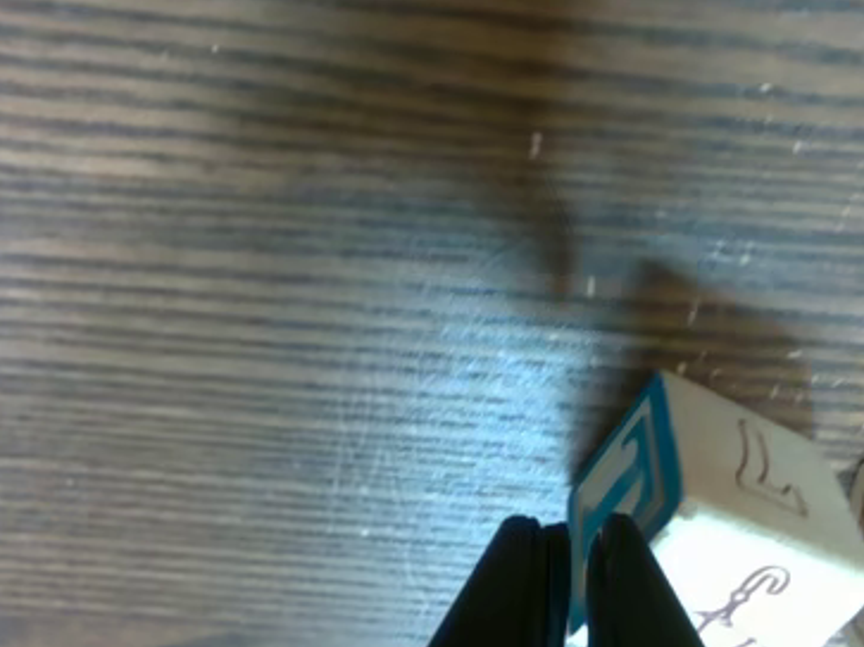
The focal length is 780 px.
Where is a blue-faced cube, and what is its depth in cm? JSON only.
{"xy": [722, 484], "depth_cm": 10.0}
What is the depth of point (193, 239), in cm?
11.1
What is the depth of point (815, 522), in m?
0.10
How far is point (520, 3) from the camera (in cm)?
9.6
